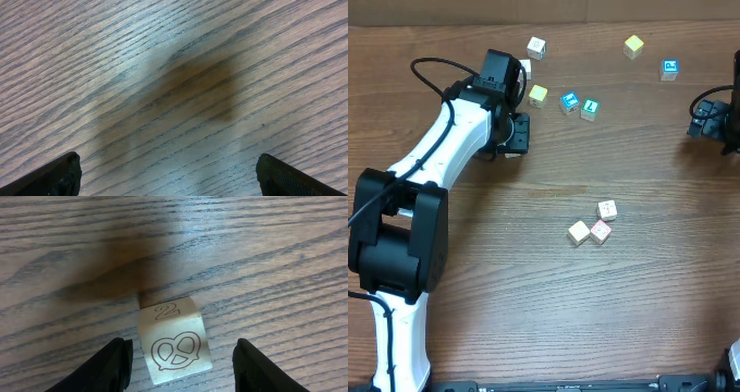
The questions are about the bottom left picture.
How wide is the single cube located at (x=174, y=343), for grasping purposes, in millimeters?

Measured across, the single cube located at (x=174, y=343) comes to 30 mm.

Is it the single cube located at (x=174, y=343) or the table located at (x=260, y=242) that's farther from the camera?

Of the single cube located at (x=174, y=343) and the table located at (x=260, y=242), the one with the larger depth is the table.

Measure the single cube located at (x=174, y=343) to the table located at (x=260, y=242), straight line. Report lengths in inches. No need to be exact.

Measured in 3D, the distance from the single cube located at (x=174, y=343) to the table located at (x=260, y=242) is 3 in.

